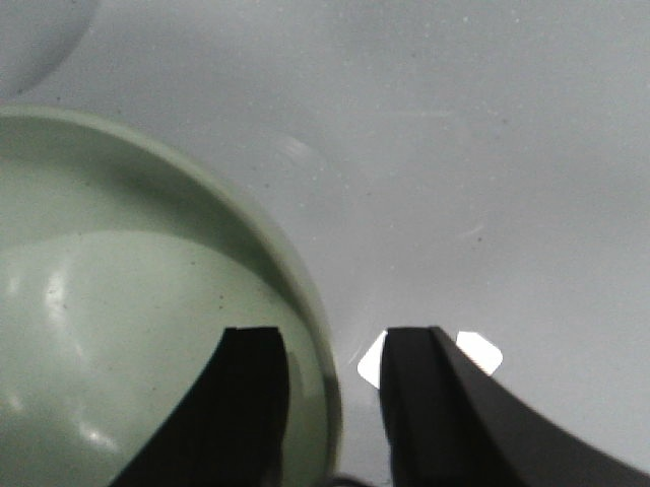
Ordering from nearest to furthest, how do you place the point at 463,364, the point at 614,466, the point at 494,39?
the point at 614,466
the point at 463,364
the point at 494,39

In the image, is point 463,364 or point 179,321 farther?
point 179,321

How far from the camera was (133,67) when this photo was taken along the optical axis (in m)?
0.162

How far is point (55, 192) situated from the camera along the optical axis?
5.89 inches

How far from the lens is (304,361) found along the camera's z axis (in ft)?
0.512

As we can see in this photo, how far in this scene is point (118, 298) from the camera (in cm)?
16.1

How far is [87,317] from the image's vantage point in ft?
0.528

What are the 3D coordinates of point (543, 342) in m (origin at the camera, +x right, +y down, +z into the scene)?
(0.070, 0.035, 0.160)

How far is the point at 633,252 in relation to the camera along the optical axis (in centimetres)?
15.1

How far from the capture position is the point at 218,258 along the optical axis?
15.8 cm

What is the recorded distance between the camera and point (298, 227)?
0.165m

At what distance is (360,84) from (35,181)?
100mm

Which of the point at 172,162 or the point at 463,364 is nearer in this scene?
the point at 463,364

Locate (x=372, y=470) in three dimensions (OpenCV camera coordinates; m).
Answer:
(0.018, 0.084, 0.178)

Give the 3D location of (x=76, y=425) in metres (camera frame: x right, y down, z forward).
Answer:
(-0.077, 0.061, 0.158)

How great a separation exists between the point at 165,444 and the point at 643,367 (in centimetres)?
14.8

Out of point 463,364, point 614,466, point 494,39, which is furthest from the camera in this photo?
point 494,39

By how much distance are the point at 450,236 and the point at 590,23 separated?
7.1 centimetres

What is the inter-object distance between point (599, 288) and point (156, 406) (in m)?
0.143

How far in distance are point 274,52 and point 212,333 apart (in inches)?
3.56

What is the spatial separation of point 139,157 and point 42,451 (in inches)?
3.71

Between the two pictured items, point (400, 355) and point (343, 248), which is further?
point (343, 248)

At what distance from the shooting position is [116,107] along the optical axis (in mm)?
166
